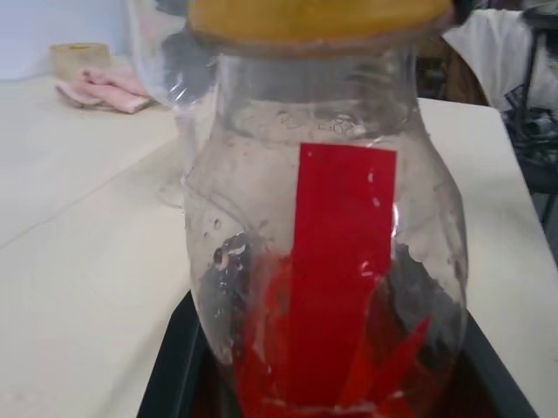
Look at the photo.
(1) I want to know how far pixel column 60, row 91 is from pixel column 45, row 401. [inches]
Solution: 19.6 in.
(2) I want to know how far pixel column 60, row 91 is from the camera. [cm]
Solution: 51.8 cm.
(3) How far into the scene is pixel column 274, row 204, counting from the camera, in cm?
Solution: 8.5 cm.
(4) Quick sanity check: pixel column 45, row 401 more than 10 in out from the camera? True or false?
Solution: False.
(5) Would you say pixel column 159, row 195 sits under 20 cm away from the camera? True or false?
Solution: False.
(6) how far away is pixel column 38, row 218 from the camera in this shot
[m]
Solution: 0.297 m.
